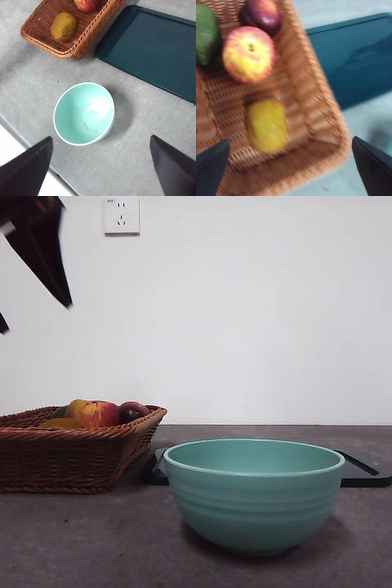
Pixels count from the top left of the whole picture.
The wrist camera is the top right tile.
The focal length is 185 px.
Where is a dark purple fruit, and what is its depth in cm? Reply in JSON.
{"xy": [262, 14], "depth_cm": 25.8}
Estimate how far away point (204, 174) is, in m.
0.093
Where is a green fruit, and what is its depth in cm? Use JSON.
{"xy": [198, 33], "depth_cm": 23.9}
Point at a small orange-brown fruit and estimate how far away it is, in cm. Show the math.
Position in the image: (266, 124)
Opposite edges: (263, 100), (270, 152)
Size in pixels = √((270 - 263)² + (152 - 100)²) = 52 px
Real size ≈ 6.8 cm
Depth = focal length · real size / size in pixels = 185 · 6.8 / 52 = 24.2 cm
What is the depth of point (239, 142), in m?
0.264
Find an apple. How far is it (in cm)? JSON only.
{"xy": [249, 53], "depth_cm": 23.0}
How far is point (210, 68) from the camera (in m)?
0.281
